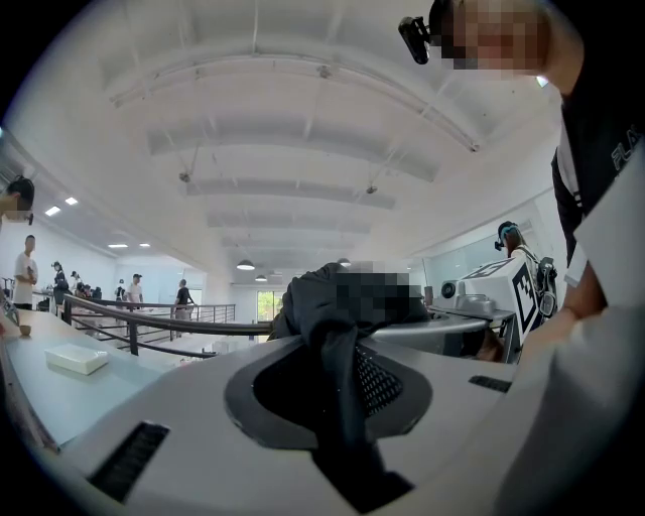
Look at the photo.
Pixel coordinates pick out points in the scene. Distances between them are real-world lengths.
- Euclidean the spot at pixel column 433, row 258–the spot at pixel column 269, row 241: 5.8 metres
- distance from the spot at pixel column 341, row 131 to the spot at pixel column 275, row 209: 2.7 metres
- larger camera distance the spot at pixel column 369, row 224 or the spot at pixel column 275, row 209: The spot at pixel column 369, row 224
- the spot at pixel column 342, row 141 camera depth: 2.2 metres
- the spot at pixel column 269, row 241 observed depth: 5.3 metres
- the spot at pixel column 433, row 258-the spot at pixel column 341, row 131 closer to camera: The spot at pixel column 341, row 131
